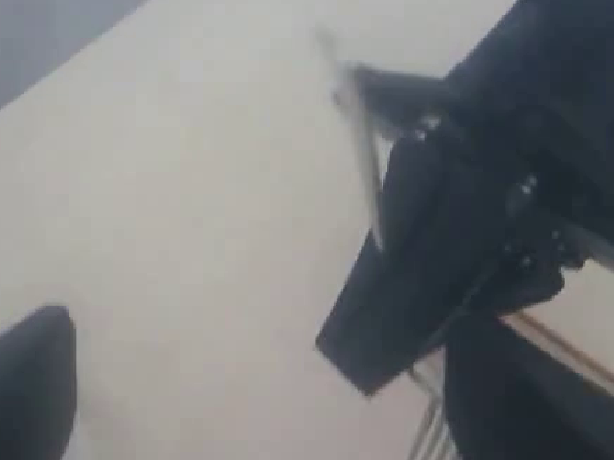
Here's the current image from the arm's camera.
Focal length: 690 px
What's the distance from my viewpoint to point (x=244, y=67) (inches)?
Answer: Roughly 24.6 inches from the viewpoint.
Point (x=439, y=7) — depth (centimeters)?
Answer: Somewhere near 66.0 centimeters.
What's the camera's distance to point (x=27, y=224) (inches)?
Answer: Approximately 21.1 inches.
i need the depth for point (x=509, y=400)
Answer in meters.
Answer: Point (x=509, y=400) sits about 0.099 meters away.
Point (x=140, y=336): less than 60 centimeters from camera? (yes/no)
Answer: yes
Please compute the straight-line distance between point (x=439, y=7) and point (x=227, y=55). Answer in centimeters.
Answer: Looks like 21.0 centimeters.
